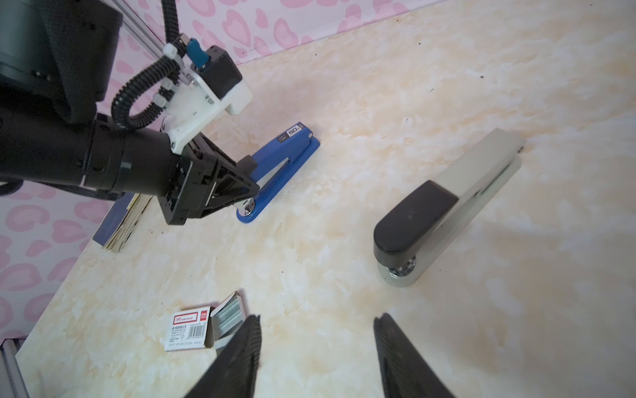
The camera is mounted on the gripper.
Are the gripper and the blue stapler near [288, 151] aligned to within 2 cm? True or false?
false
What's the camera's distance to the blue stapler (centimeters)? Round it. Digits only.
29
